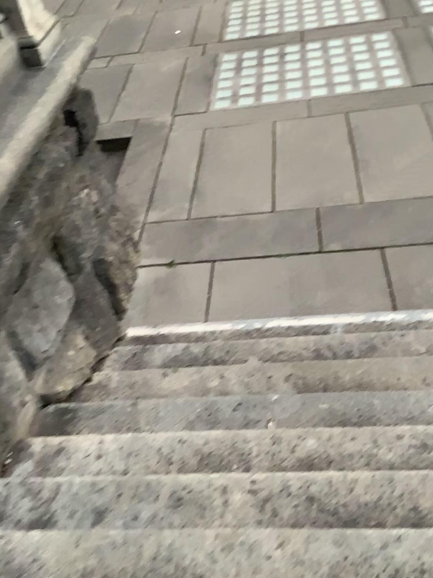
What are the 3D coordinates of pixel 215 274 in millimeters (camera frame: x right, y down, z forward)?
(-6, -109, 4863)

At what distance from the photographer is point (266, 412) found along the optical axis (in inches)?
119

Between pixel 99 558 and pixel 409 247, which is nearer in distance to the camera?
pixel 99 558

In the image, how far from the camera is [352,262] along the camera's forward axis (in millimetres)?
4692

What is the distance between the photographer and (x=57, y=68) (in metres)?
3.65

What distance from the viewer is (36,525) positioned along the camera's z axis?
94.9 inches

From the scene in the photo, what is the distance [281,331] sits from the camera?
413 centimetres

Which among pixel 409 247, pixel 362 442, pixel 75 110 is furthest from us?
pixel 409 247

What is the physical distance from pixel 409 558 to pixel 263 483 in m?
0.64

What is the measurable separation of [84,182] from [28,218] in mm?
934

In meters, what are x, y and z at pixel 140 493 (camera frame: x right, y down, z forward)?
(-0.30, 0.80, 2.52)

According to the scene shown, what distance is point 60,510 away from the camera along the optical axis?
2.48m

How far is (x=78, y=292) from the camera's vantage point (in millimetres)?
3770

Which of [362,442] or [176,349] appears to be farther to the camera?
[176,349]

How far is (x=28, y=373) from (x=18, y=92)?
1465mm

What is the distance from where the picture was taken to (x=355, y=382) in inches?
129

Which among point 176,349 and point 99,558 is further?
point 176,349

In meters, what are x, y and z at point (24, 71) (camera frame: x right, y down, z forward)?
(-1.06, -1.20, 3.46)

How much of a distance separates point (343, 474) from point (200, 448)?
63 centimetres

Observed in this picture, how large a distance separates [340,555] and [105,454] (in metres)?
1.18

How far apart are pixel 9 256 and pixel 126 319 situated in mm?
1689

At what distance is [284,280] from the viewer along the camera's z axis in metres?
4.67

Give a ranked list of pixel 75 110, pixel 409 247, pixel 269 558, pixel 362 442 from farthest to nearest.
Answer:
pixel 409 247, pixel 75 110, pixel 362 442, pixel 269 558
